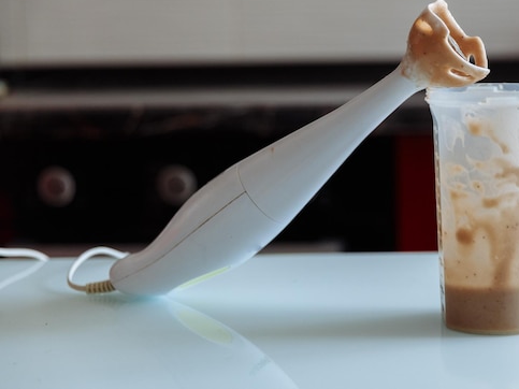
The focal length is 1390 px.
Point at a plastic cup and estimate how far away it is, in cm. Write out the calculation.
Location: (494, 203)
Opposite edges: (492, 85), (494, 332)
Span in the image = sqrt((494 - 492)**2 + (332 - 85)**2) = 247 px
Actual span ~ 16.6 cm
Distance = focal length * actual span / span in the image = 1390 * 16.6 / 247 = 93.4 cm
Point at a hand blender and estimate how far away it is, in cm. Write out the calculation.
Location: (290, 168)
Opposite edges: (87, 290), (464, 35)
Span in the image = sqrt((464 - 87)**2 + (290 - 35)**2) = 455 px
Actual span ~ 31.6 cm
Distance = focal length * actual span / span in the image = 1390 * 31.6 / 455 = 96.5 cm
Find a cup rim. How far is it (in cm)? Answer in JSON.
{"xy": [494, 94], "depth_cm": 92.2}
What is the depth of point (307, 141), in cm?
94.4
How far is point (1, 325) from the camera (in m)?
0.98
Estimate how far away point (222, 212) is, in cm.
98.3
